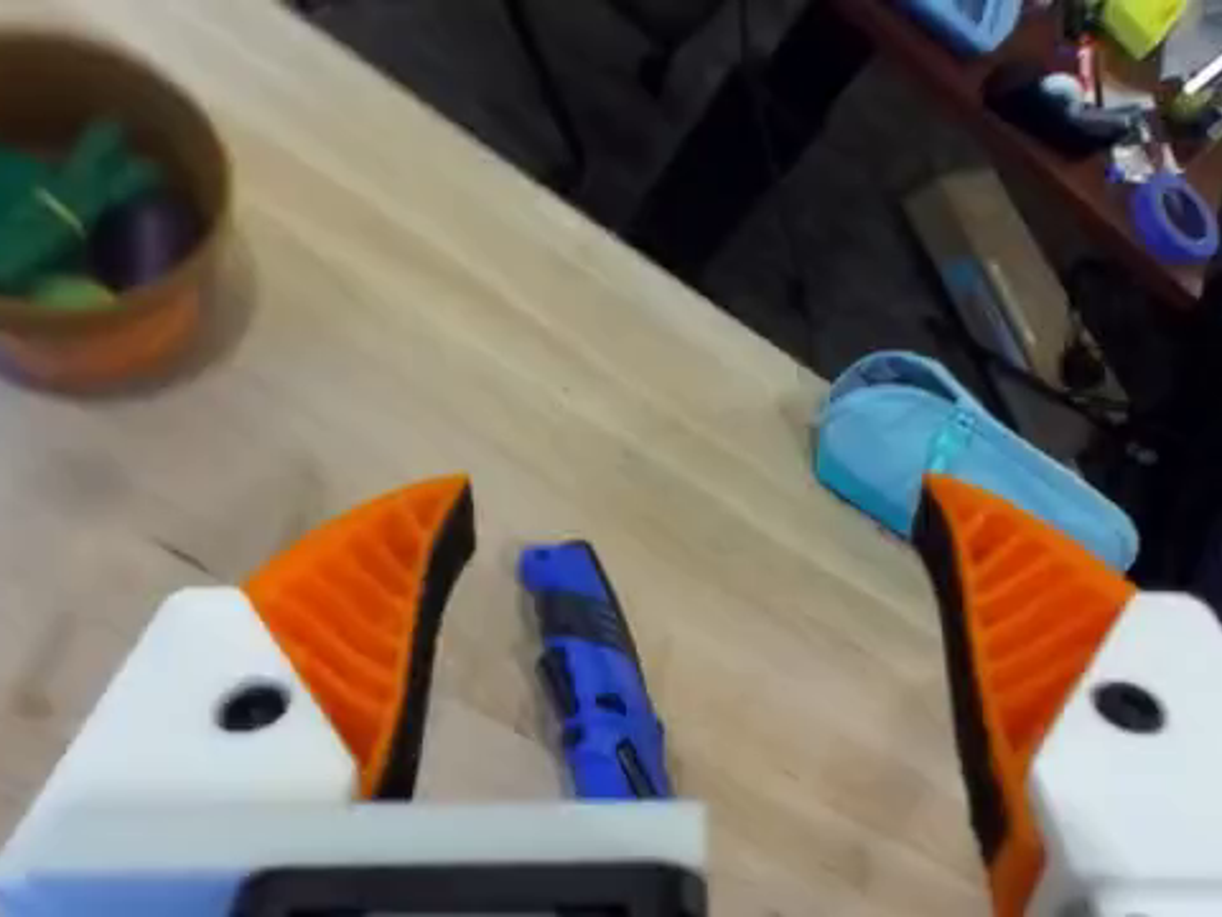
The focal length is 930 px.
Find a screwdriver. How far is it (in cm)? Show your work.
Position in the image: (589, 676)
Edges: (542, 686), (638, 660)
Size in the image = √((638 - 542)² + (686 - 660)²) = 99 px
Actual size ≈ 5.3 cm
Depth = focal length · actual size / size in the image = 930 · 5.3 / 99 = 49.8 cm
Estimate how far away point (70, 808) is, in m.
0.102
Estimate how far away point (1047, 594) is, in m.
0.144
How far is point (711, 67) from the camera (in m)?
1.894
